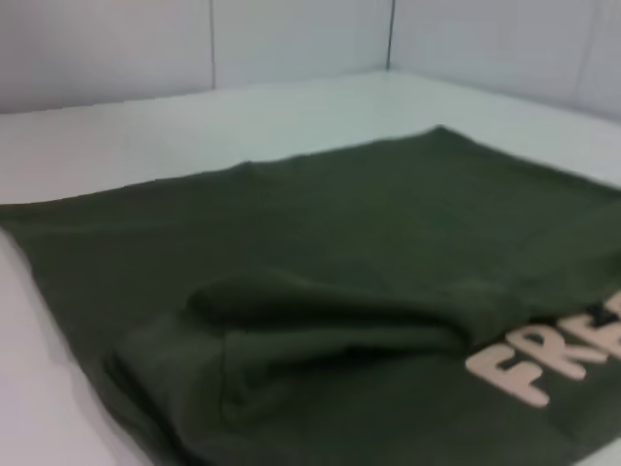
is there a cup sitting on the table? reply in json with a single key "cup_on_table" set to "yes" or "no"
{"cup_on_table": "no"}
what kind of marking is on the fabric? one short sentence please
it has chunky pale letters, with "fre" visible before the edge of the photo.
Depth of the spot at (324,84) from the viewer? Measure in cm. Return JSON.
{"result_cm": 97.4}
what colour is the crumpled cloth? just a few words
dark green
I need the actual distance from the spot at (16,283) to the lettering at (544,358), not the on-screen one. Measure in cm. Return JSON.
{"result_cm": 32.9}
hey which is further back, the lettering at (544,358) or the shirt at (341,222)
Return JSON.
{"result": "shirt"}
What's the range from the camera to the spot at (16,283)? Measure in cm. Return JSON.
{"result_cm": 39.2}
